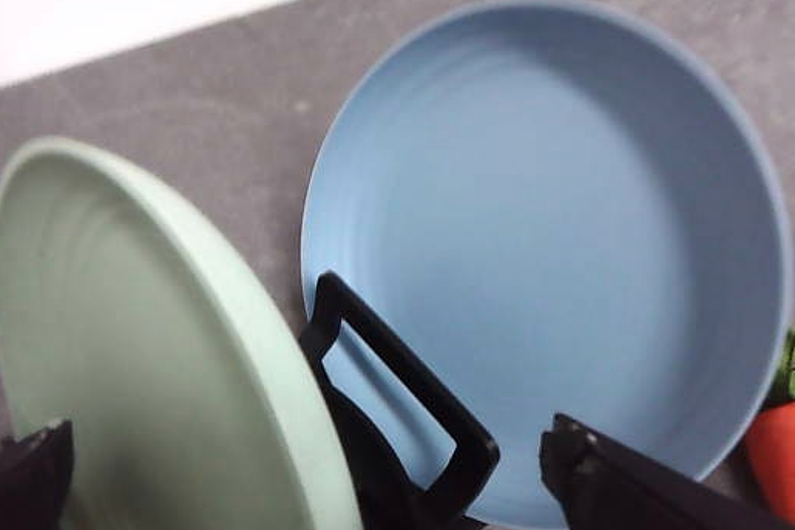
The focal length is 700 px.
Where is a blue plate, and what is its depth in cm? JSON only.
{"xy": [545, 193], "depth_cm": 27.8}
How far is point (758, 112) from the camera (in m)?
0.53
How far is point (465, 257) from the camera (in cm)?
30.5
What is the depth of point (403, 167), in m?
0.32
